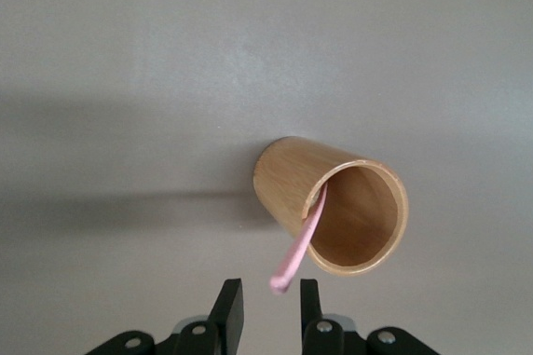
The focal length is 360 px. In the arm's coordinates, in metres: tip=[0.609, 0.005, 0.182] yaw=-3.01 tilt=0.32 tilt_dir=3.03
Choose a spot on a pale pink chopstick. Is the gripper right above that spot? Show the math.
Pale pink chopstick: pixel (280, 279)
Going straight down, the gripper lands at: (268, 293)
Offset right in the image ≈ 0.006 m
Offset up in the image ≈ 0.006 m
Image right, in the arm's axes = (cos(yaw), sin(yaw)) = (cos(-3.01), sin(-3.01)) = (-0.991, -0.131)
Image up, in the arm's axes = (-sin(yaw), cos(yaw)) = (0.131, -0.991)
Move = offset right * image right + offset up * image up = 0.006 * (-0.991, -0.131) + 0.006 * (0.131, -0.991) = (-0.005, -0.007) m
Goal = tip + move = (0.609, 0.005) + (-0.005, -0.007) = (0.604, -0.002) m
Distance to move = sqrt((-0.005)^2 + (-0.007)^2) = 0.009 m
Lined up (within 0.02 m)? 0.009 < 0.02, so yes
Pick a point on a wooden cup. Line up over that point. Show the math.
Wooden cup: pixel (362, 225)
Going straight down, the gripper lands at: (268, 293)
Offset right in the image ≈ 0.098 m
Offset up in the image ≈ -0.009 m (measured parallel to the ground, though from here the point appears above the landing spot)
Image right, in the arm's axes = (cos(yaw), sin(yaw)) = (cos(-3.01), sin(-3.01)) = (-0.991, -0.131)
Image up, in the arm's axes = (-sin(yaw), cos(yaw)) = (0.131, -0.991)
Move = offset right * image right + offset up * image up = 0.098 * (-0.991, -0.131) + (-0.009) * (0.131, -0.991) = (-0.098, -0.004) m
Goal = tip + move = (0.609, 0.005) + (-0.098, -0.004) = (0.511, 0.001) m
Distance to move = sqrt((-0.098)^2 + (-0.004)^2) = 0.098 m
Lined up already (within 0.02 m)? 0.098 >= 0.02, so no
